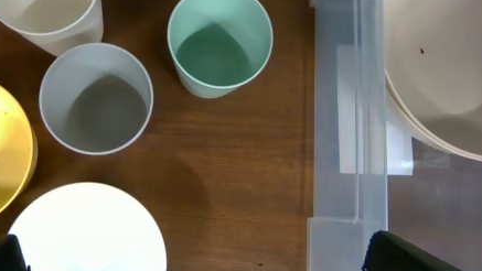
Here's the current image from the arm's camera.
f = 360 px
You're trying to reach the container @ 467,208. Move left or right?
right
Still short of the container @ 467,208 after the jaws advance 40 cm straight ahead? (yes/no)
no
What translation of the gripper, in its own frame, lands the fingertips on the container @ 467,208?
25.5 cm right, then 14.6 cm down, then 19.8 cm forward
